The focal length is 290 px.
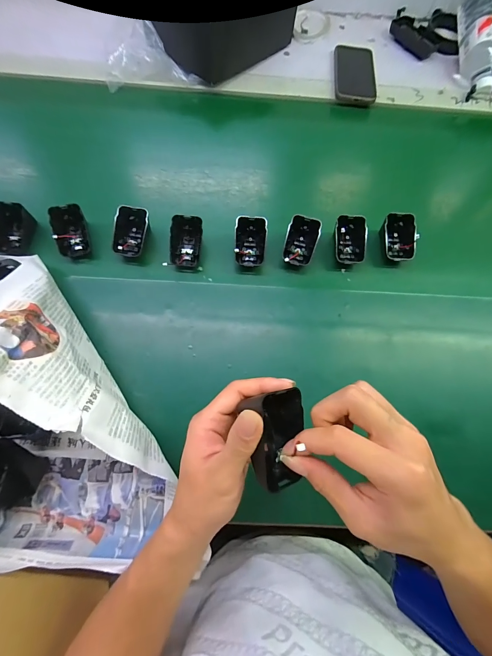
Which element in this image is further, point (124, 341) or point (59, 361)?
point (124, 341)

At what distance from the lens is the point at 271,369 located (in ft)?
1.28

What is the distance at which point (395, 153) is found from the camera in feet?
2.48

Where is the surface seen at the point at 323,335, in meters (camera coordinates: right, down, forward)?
(0.109, 0.010, 0.410)

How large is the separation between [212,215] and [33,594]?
1.713 ft

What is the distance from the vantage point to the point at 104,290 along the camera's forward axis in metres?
0.41

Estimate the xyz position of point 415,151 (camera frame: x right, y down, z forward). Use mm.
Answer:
(433, -452, 746)

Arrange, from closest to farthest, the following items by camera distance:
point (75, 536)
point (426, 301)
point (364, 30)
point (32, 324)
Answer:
point (32, 324) < point (75, 536) < point (426, 301) < point (364, 30)

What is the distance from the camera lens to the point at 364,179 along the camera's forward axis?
0.82 meters

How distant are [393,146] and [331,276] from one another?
526 mm

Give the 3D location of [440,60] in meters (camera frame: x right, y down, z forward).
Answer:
(0.398, -0.547, 0.596)

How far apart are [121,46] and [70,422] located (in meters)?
0.64

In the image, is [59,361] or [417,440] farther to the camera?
[59,361]

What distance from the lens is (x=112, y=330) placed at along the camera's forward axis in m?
0.39

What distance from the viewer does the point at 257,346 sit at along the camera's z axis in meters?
0.40

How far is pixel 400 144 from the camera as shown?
718 millimetres

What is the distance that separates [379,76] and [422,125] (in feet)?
0.46

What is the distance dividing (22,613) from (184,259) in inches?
17.44

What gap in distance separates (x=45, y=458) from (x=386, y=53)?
0.94m

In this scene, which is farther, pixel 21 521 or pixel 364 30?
pixel 364 30

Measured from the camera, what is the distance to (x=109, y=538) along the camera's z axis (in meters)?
0.33

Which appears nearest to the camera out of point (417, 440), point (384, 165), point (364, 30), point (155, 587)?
point (417, 440)

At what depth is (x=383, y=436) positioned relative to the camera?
183 millimetres
